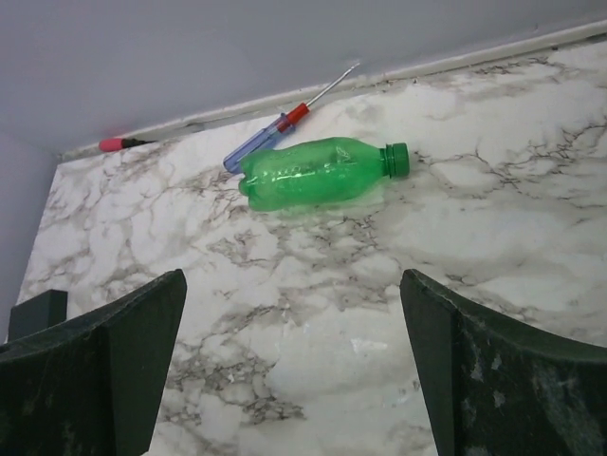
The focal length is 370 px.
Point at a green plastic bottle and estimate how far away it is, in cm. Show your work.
Position in the image: (332, 170)
Endpoints: (239, 185), (408, 157)
Apparent span = sqrt((408 - 239)^2 + (185 - 157)^2) = 171 px
True span: about 16.2 cm
Depth = focal length * true span / apparent span = 370 * 16.2 / 171 = 35.1 cm
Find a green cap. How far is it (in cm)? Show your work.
Position in the image: (395, 154)
Endpoints: (393, 143), (397, 176)
Apparent span = sqrt((397 - 393)^2 + (176 - 143)^2) = 33 px
True span: about 2.9 cm
Depth = focal length * true span / apparent span = 370 * 2.9 / 33 = 32.5 cm
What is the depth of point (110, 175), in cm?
58.5
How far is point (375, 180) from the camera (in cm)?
34.9
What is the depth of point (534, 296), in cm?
27.7
